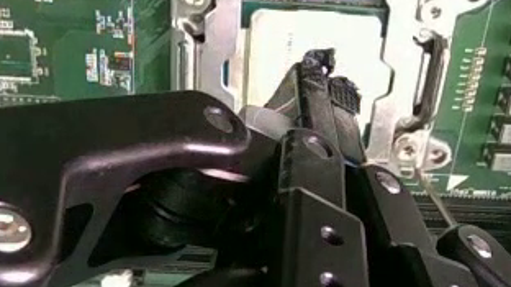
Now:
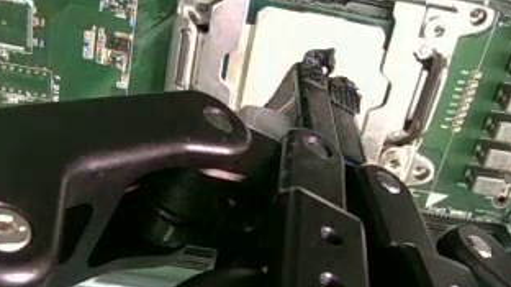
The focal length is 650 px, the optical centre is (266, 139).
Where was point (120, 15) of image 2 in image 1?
[118, 35]
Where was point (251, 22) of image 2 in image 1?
[246, 26]
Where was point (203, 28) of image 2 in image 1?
[200, 38]
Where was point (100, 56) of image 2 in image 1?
[104, 77]
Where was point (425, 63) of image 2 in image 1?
[425, 46]
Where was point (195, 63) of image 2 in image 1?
[196, 73]
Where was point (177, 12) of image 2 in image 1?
[172, 25]
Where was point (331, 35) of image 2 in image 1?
[327, 29]
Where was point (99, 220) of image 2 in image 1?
on the gripper
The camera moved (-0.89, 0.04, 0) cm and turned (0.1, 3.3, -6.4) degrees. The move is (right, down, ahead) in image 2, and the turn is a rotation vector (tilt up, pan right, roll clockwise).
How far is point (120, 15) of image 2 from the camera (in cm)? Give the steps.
In image 1: (118, 35)
Lens distortion: small
With the camera's turn undone = (118, 35) rotated by (-0.1, -3.3, 6.4) degrees = (91, 16)
Disparity in x = 91 - 120 = -29 px
Pixels from centre = 91 - 266 = -175 px
Depth = (focal length · move right - pixels from centre · move ahead) / disparity = (650 · (-0.89) - (-175) · 0) / (-29) = (-578.5 - 0) / (-29) = -578.5 / (-29) = 19.9 cm
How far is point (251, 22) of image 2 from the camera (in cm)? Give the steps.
In image 1: (246, 26)
Lens distortion: small
With the camera's turn undone = (246, 26) rotated by (-0.1, -3.3, 6.4) degrees = (221, 23)
Disparity in x = 221 - 251 = -30 px
Pixels from centre = 221 - 266 = -45 px
Depth = (focal length · move right - pixels from centre · move ahead) / disparity = (650 · (-0.89) - (-45) · 0) / (-30) = (-578.5 - 0) / (-30) = -578.5 / (-30) = 19.3 cm
